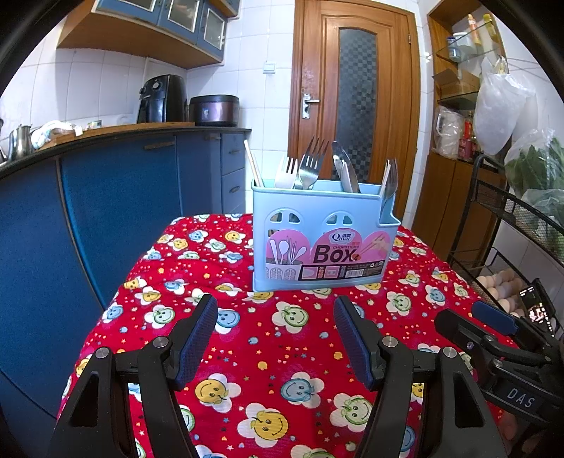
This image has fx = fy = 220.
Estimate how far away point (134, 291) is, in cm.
25.2
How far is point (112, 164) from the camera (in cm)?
41.6
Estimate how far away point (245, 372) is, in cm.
17.2
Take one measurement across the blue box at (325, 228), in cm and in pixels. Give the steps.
Actual size: about 14.0 cm
Opposite edges: (325, 180), (327, 287)
Size in the image = sqrt((327 - 325)^2 + (287 - 180)^2) = 107 px
